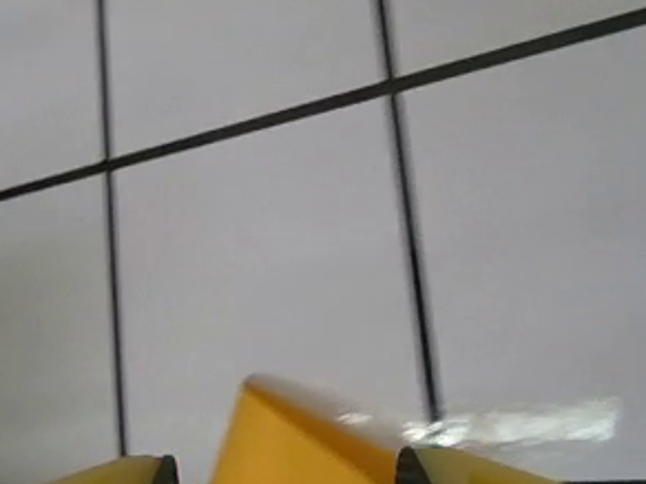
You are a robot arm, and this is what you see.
A straight line from the surface at (151, 436) to the surface at (164, 222) would be 62 millimeters long.
Seen from the camera, the surface at (193, 416) lies at a depth of 248 millimeters.
The z-distance from the camera to the surface at (164, 222) is 259 millimeters.
The distance between the lens and the surface at (341, 62) is 233 millimeters.
Relative to the camera, the surface at (151, 436) sits at a depth of 256 millimeters.
